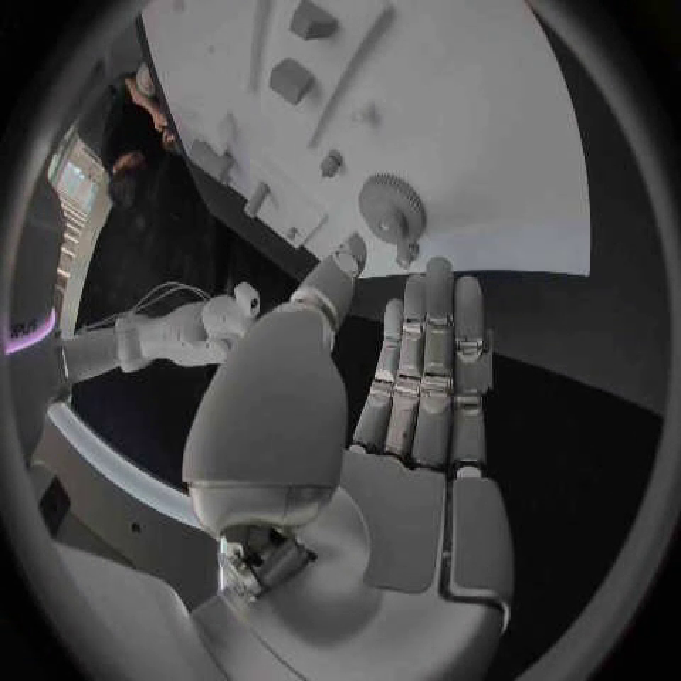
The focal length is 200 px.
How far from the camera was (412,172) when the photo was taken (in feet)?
0.368

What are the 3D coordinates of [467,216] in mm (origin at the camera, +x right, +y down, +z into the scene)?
(91, -73, 114)

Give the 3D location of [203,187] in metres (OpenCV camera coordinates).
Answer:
(-0.366, -0.321, 0.368)

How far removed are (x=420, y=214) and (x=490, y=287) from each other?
0.101 metres

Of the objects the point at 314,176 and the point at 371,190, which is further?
the point at 314,176

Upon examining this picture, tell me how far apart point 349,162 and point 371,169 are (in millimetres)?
19

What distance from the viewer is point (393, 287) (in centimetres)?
30.3

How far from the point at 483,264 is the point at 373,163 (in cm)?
11.4

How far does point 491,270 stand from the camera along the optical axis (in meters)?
0.144

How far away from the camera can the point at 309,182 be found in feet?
0.573

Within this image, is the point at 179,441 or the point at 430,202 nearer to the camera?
the point at 430,202

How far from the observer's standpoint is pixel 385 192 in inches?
5.01

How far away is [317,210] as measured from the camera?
0.690 ft

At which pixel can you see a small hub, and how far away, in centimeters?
(393,209), 13.3 centimeters

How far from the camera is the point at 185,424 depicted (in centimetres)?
108.5

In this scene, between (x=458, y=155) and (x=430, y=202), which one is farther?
(x=430, y=202)

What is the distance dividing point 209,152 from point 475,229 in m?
0.311

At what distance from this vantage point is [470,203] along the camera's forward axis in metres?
0.104
